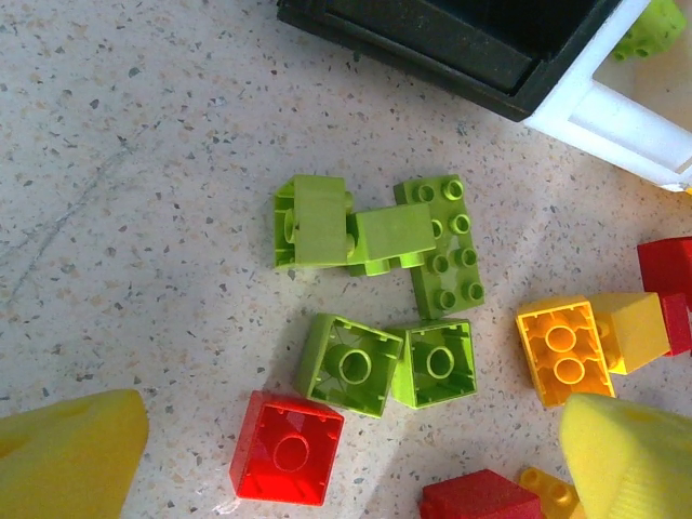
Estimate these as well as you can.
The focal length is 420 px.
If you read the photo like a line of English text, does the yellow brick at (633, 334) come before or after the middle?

after

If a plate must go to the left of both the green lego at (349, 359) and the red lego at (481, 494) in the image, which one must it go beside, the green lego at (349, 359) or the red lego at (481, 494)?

the green lego

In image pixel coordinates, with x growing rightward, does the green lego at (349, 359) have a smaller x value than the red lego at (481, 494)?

yes

